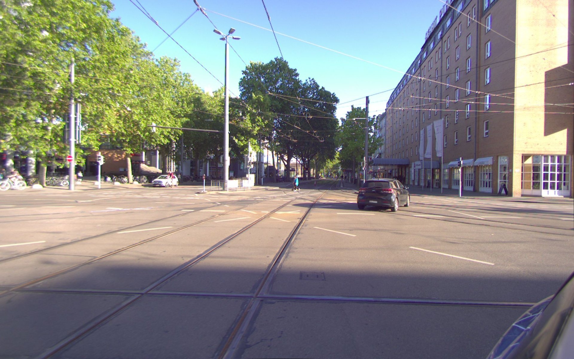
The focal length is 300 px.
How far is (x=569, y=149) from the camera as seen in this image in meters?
26.9

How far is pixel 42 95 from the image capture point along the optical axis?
2891cm

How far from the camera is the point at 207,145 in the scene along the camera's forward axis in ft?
209

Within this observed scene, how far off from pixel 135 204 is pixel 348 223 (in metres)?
9.38

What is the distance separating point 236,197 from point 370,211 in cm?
864

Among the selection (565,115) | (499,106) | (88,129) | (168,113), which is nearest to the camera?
(565,115)

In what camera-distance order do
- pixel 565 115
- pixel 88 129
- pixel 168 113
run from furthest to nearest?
pixel 168 113 → pixel 88 129 → pixel 565 115

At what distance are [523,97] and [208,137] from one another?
46.1 metres

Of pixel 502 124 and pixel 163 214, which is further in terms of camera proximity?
pixel 502 124

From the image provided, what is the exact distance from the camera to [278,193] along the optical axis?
2245cm

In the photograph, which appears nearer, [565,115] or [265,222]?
[265,222]

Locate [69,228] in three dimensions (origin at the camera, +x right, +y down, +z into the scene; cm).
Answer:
(-526, 124, 732)

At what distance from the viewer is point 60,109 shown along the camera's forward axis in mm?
28901

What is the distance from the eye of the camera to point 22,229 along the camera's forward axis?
705cm

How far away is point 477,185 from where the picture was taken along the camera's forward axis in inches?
1341

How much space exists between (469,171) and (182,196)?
34712mm

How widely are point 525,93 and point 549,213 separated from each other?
65.9ft

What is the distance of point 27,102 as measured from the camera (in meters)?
26.5

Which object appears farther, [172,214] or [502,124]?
[502,124]

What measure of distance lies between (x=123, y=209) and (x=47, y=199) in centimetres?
643

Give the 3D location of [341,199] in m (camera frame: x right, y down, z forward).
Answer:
(3.43, 1.36, 17.51)

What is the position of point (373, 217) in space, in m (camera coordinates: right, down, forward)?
(3.11, 1.38, 10.24)

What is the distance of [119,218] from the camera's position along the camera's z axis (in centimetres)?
910
